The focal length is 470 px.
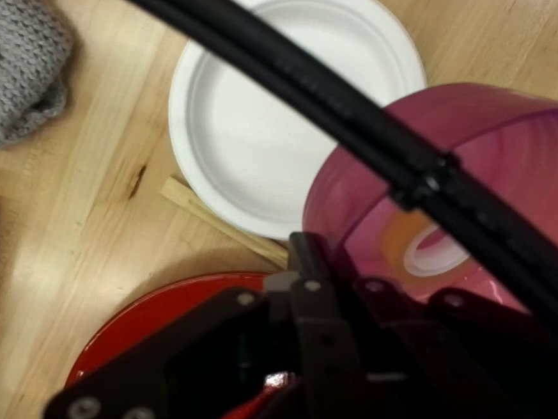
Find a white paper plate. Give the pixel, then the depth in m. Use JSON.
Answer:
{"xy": [257, 132], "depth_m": 0.302}

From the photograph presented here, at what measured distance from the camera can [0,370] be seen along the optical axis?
12.94 inches

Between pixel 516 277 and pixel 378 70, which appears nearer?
pixel 516 277

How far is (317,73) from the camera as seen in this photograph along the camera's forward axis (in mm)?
82

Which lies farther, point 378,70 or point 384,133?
point 378,70

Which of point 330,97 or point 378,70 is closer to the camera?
point 330,97

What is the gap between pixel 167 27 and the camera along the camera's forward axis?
0.302m

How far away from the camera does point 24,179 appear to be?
311 millimetres

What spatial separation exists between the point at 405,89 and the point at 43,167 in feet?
0.796

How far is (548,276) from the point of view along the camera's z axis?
8.8 cm

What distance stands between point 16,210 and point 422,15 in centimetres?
30.0

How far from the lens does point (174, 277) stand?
326 mm

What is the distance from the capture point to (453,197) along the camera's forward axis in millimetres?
86

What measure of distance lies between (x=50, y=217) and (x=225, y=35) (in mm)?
284

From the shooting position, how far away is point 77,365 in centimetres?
30.0

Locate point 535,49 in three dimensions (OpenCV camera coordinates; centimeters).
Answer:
(15.9, -10.0, 31.3)

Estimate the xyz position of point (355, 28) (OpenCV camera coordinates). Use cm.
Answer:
(4.4, -10.7, 28.6)

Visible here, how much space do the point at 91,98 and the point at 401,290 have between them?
0.256m

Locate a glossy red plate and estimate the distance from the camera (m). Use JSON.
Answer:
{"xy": [155, 314], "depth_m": 0.298}
